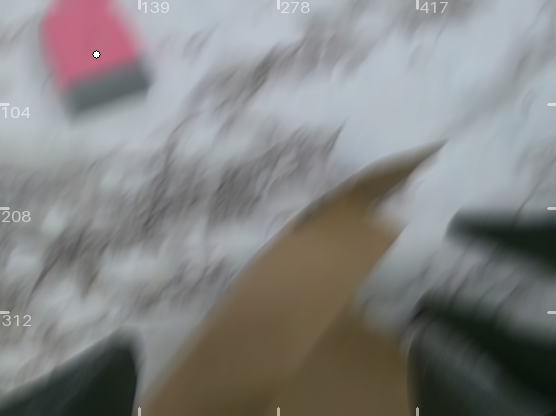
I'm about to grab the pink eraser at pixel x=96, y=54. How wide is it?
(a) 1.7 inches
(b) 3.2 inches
a
